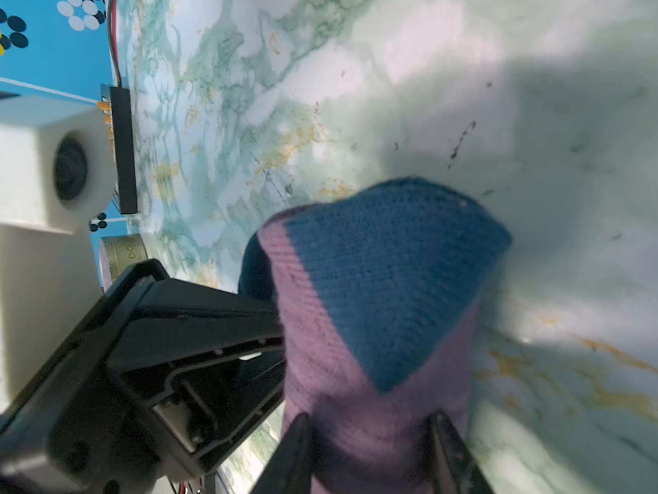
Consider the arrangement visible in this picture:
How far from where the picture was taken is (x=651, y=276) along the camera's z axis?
0.066 metres

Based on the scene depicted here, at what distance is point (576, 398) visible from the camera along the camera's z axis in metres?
0.082

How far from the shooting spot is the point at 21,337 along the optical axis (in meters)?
0.120

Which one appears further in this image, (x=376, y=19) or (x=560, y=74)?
(x=376, y=19)

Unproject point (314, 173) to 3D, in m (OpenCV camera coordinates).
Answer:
(-0.005, -0.032, 0.158)

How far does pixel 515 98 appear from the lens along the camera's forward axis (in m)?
0.083

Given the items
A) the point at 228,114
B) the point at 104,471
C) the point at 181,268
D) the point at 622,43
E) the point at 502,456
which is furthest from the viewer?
the point at 181,268

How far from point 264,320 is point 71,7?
629 mm

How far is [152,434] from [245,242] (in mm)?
114

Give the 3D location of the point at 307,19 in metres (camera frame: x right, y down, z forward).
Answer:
(-0.008, -0.093, 0.147)

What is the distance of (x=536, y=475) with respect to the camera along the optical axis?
0.093m

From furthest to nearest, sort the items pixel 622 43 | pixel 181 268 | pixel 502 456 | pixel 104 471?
1. pixel 181 268
2. pixel 104 471
3. pixel 502 456
4. pixel 622 43

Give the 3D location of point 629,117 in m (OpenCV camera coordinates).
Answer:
(0.064, -0.026, 0.065)

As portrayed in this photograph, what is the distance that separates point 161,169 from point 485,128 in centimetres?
34.7

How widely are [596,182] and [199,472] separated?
168mm

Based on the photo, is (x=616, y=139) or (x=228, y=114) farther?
(x=228, y=114)

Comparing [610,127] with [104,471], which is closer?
[610,127]

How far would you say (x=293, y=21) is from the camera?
0.155 metres

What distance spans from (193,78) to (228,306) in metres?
0.193

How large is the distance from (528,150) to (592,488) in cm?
8.3

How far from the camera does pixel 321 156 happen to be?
0.499 feet

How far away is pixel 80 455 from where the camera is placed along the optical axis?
4.38 inches

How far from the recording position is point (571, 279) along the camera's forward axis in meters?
0.079
